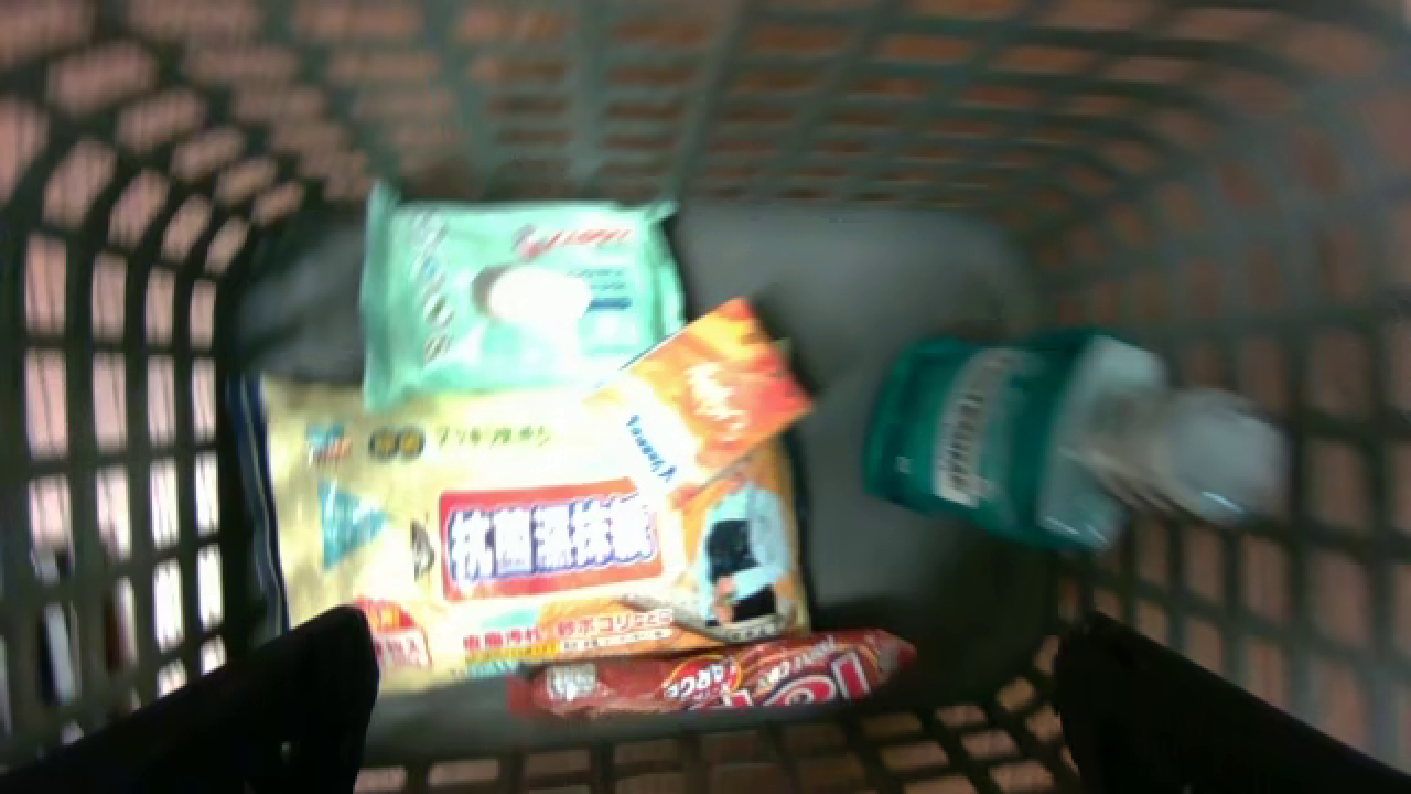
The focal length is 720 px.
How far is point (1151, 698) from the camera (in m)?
0.076
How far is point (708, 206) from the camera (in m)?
0.303
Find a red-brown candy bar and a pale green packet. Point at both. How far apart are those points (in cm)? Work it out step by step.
Red-brown candy bar: at (830, 664), depth ≈ 29.7 cm
Pale green packet: at (521, 294), depth ≈ 27.8 cm
Offset across the image ≈ 19.5 cm
Depth offset = 29.7 - 27.8 = 1.9 cm
Total distance = √(offset across the image² + depth offset²) = √(19.5² + 1.9²) = 19.6 cm
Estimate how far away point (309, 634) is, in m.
0.086
